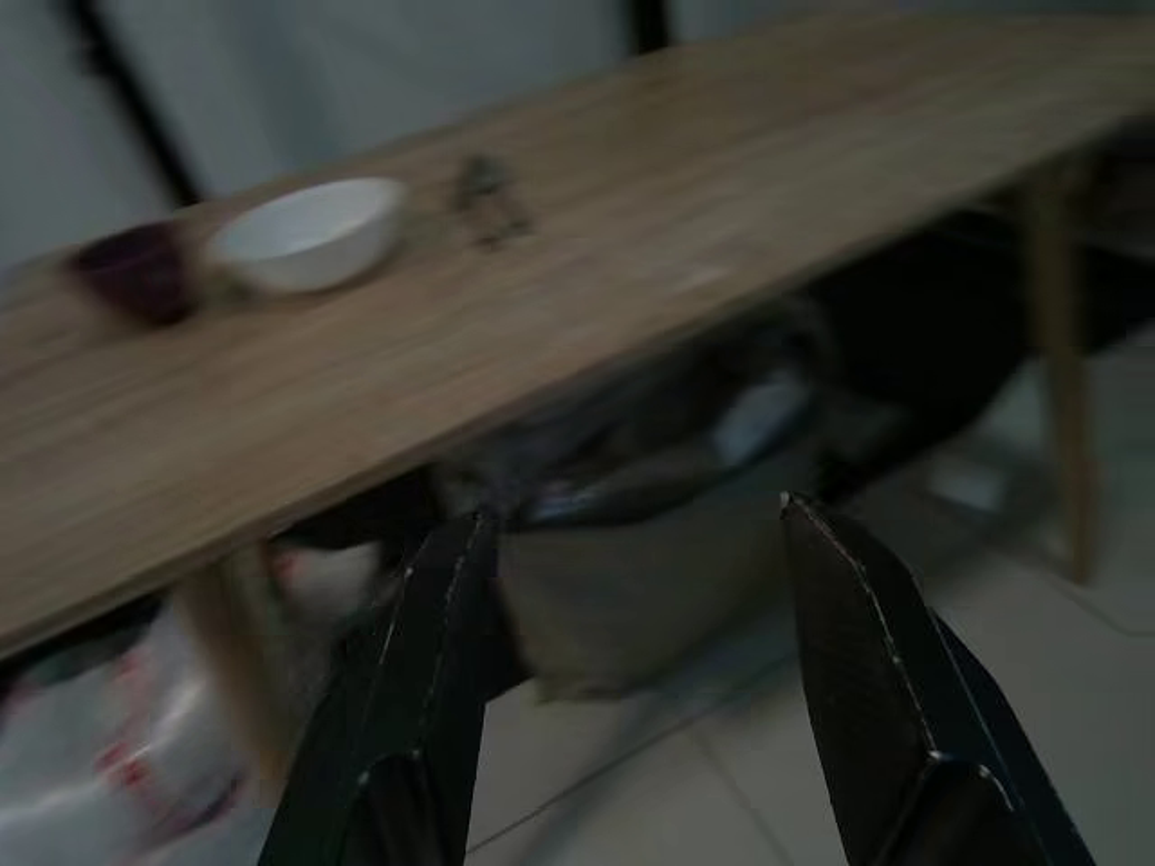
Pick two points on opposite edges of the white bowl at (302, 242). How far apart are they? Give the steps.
Actual size ~ 14.1 cm
Edges: (227, 268), (400, 210)
Size in pixels = sqrt((400 - 227)**2 + (268 - 210)**2) = 182 px
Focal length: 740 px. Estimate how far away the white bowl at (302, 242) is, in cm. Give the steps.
Distance from the camera = focal length * actual size / size in pixels = 740 * 14.1 / 182 = 57.3 cm
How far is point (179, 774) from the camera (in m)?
0.883
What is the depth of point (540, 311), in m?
0.512
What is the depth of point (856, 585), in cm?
8.5
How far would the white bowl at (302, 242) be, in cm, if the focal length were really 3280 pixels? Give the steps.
Distance from the camera = focal length * actual size / size in pixels = 3280 * 14.1 / 182 = 254.1 cm
